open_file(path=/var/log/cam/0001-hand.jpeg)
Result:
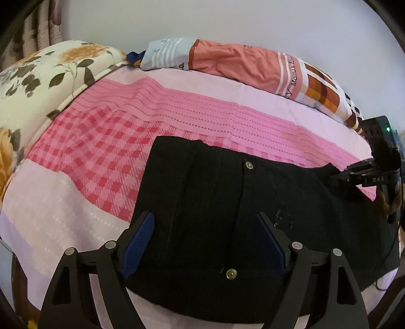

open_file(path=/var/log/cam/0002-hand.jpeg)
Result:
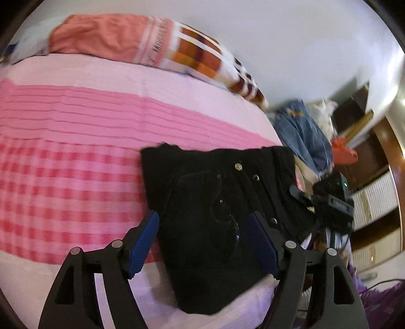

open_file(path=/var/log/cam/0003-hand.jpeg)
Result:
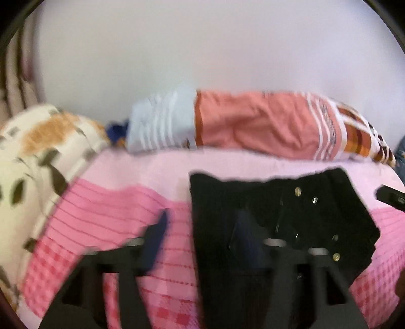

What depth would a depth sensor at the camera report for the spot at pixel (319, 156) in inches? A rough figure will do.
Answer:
~12 inches
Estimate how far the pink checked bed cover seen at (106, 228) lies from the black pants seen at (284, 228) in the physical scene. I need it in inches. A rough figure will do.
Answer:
~9 inches
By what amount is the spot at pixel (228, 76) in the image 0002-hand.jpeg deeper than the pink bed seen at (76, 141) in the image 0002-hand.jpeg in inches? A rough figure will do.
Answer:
~12 inches
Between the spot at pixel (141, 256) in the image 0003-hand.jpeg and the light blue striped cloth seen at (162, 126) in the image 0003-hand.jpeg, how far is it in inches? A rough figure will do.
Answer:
~10 inches
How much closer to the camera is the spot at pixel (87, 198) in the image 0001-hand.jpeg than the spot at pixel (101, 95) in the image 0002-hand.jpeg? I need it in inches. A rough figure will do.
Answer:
3 inches
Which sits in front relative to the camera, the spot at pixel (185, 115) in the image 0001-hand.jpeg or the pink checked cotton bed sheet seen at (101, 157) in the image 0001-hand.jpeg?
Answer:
the pink checked cotton bed sheet seen at (101, 157) in the image 0001-hand.jpeg
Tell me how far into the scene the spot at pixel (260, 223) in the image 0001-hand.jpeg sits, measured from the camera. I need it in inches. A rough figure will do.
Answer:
~4 inches
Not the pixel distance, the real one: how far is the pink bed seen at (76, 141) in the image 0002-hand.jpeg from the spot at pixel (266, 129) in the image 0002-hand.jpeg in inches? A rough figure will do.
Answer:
~25 inches
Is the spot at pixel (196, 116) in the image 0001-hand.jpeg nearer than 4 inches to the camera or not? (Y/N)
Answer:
N
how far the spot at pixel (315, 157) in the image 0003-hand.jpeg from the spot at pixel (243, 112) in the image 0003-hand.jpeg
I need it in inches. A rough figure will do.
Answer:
~8 inches
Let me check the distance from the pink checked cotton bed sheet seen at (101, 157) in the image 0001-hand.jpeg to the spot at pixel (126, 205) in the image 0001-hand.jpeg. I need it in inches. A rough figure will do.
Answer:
~4 inches
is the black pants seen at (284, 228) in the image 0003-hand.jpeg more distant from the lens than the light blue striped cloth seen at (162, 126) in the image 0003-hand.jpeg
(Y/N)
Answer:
N
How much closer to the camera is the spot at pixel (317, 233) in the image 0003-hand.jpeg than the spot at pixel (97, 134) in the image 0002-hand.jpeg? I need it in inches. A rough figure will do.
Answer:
2 inches
